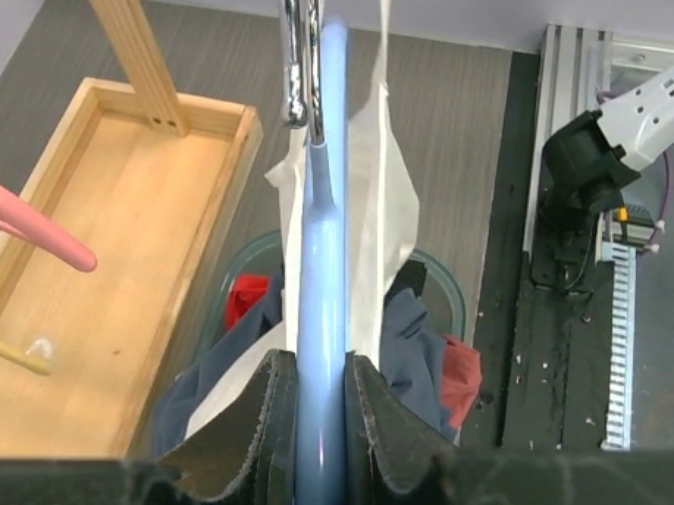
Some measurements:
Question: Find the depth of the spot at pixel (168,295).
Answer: 65.8 centimeters

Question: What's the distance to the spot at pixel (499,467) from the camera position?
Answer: 3.3 centimeters

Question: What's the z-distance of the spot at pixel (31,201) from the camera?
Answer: 67.2 centimeters

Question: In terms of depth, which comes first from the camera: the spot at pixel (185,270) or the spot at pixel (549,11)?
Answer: the spot at pixel (185,270)

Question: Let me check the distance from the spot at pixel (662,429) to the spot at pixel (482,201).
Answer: 31.9 centimeters

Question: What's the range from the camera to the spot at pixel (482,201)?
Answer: 71.4 centimeters

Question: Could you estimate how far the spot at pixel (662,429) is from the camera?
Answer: 58.1 centimeters

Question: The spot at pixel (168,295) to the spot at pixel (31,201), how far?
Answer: 19.7 centimeters

